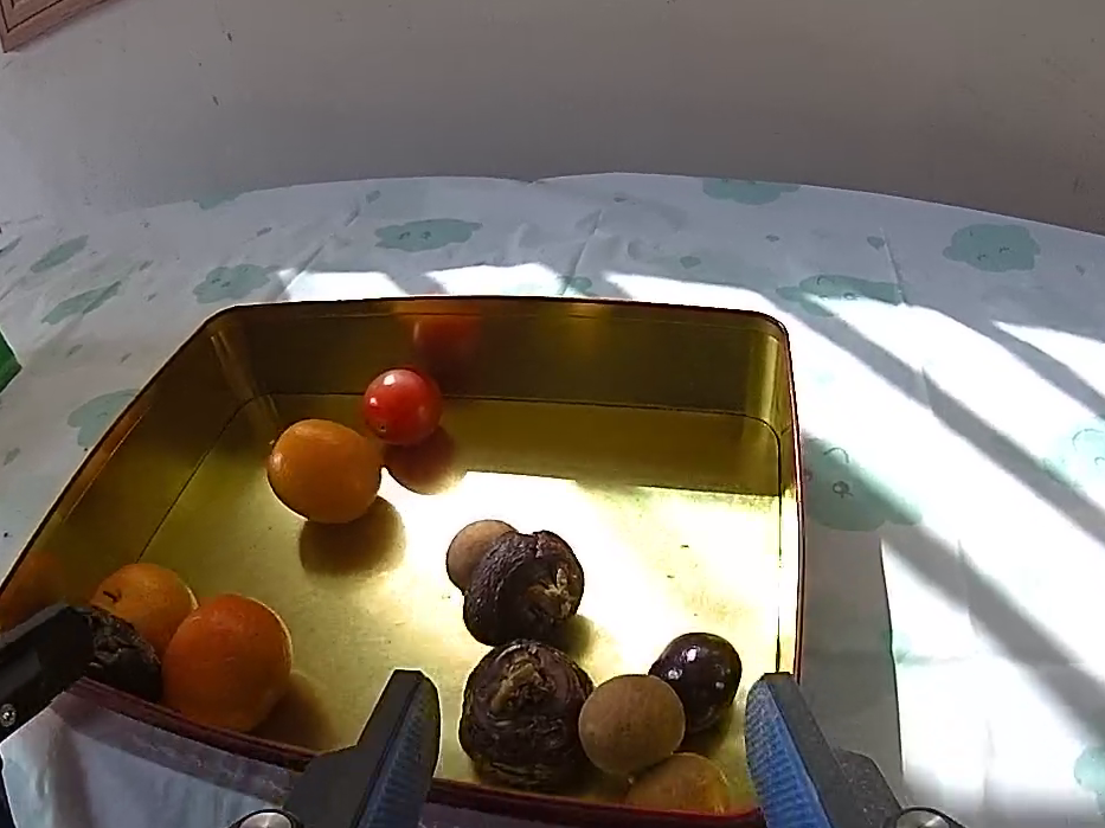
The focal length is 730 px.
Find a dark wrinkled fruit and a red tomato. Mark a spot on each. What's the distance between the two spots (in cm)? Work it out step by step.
Dark wrinkled fruit: pixel (525, 693), depth ≈ 17.3 cm
Red tomato: pixel (400, 405), depth ≈ 26.2 cm
Offset in the image plane ≈ 9.8 cm
Depth offset = 26.2 - 17.3 = 8.9 cm
Distance = √(offset in the image plane² + depth offset²) = √(9.8² + 8.9²) = 13.2 cm
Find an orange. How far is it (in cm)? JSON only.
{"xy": [229, 656], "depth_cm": 17.6}
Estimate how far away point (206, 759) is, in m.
0.183
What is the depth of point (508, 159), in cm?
58.1
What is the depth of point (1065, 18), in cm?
37.2
